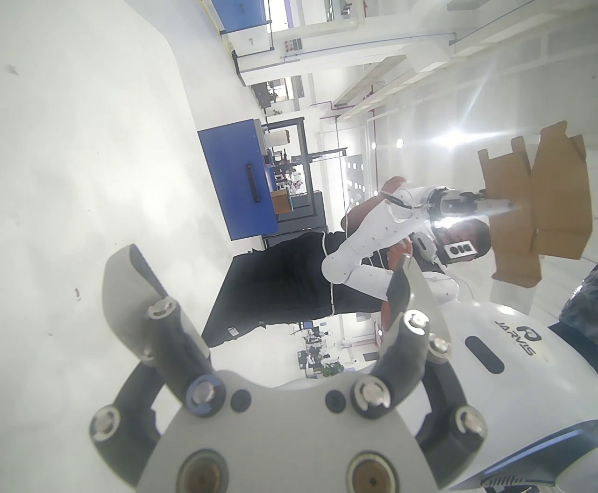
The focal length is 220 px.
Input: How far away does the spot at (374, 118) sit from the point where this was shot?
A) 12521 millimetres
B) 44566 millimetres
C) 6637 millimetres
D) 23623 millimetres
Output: C) 6637 millimetres
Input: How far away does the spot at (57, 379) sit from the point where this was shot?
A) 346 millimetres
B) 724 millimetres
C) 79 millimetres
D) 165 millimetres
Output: D) 165 millimetres
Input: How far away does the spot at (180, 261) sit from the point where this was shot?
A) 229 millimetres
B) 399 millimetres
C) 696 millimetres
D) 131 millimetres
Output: B) 399 millimetres
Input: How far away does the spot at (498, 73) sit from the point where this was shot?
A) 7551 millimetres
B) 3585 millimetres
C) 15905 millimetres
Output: B) 3585 millimetres
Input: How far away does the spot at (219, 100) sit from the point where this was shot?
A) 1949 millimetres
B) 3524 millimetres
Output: B) 3524 millimetres
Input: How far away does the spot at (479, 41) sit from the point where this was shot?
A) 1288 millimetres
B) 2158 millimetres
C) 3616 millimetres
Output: C) 3616 millimetres
